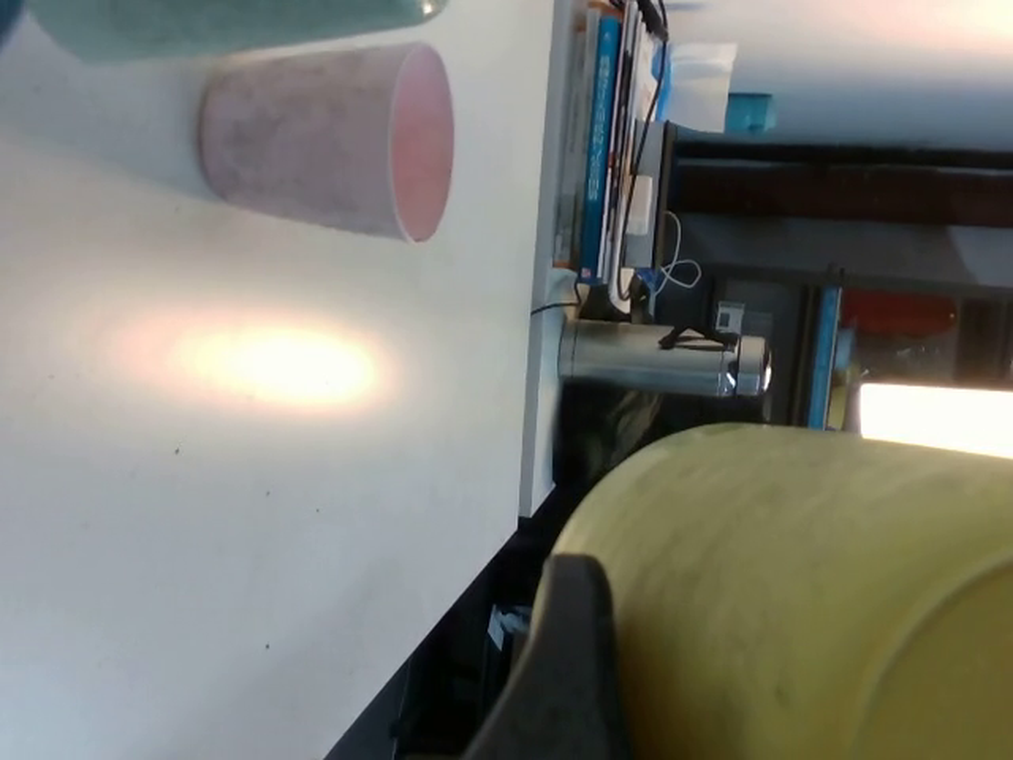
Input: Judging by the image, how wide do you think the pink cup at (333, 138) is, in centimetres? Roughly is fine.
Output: Best guess: 5 centimetres.
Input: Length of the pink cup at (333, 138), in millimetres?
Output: Around 87 millimetres long.
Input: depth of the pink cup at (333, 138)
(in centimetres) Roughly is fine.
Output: Estimated at 30 centimetres.
